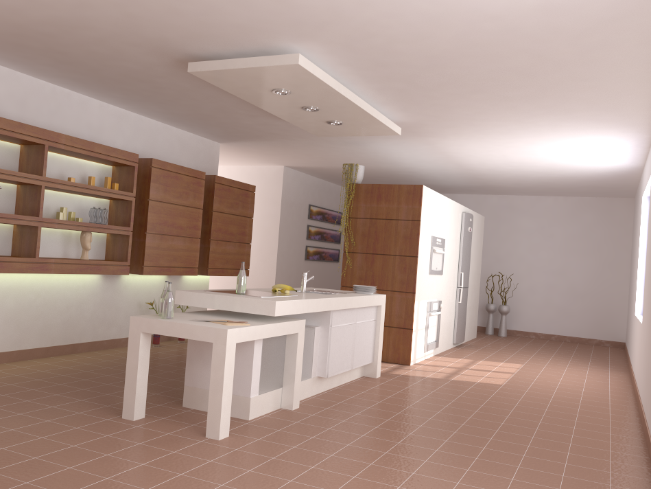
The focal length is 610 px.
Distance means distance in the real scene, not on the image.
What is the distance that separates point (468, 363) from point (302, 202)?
4182mm

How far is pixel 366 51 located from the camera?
4.07 meters

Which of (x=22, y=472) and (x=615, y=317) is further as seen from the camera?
(x=615, y=317)

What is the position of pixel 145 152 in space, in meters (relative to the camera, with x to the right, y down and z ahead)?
(-1.97, -1.01, 6.70)

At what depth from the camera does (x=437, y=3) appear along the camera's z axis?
10.6ft

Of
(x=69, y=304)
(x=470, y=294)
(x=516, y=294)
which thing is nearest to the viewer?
(x=69, y=304)

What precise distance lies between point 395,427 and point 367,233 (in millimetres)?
3183

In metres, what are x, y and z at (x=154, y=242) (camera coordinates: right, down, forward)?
(-1.78, -0.02, 6.36)

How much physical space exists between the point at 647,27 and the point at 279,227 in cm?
666

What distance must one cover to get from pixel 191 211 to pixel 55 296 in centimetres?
176

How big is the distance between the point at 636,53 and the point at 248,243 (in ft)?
17.5

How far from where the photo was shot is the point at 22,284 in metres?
5.39

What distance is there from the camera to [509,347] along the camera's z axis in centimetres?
893

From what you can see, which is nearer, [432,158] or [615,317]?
[432,158]

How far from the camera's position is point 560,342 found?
10.2m

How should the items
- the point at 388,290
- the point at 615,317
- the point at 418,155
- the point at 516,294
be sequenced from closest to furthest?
the point at 388,290, the point at 418,155, the point at 615,317, the point at 516,294

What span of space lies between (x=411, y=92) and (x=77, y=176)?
10.5 feet

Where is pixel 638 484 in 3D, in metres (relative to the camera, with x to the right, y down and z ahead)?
(1.70, 1.30, 3.28)

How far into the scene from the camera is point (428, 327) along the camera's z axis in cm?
718

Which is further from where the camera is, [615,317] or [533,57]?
[615,317]

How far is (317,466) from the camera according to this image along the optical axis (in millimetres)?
3207

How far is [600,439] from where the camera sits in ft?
13.6

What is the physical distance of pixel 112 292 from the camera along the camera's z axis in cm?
636
